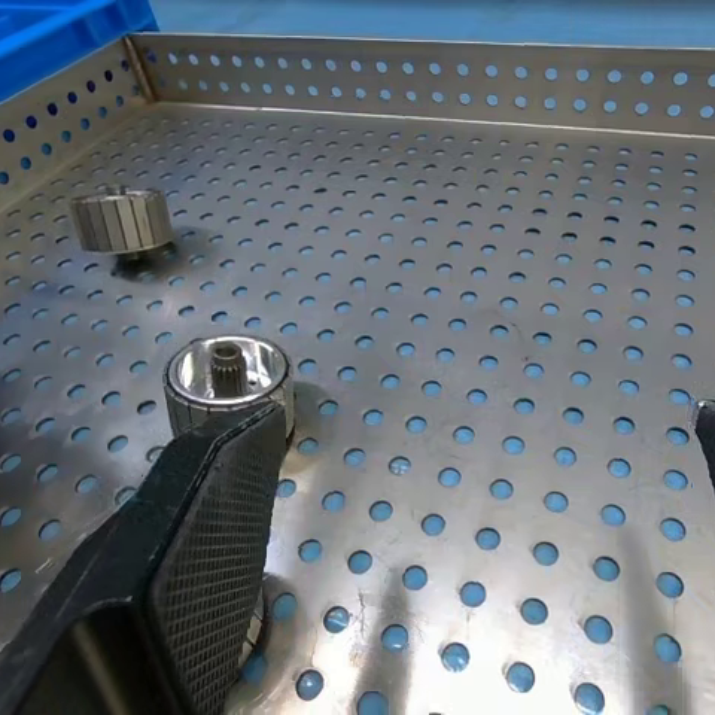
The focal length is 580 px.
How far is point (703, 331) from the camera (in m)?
0.193
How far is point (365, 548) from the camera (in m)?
0.152
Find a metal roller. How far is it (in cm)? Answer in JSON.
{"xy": [122, 222], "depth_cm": 23.3}
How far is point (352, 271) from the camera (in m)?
0.229
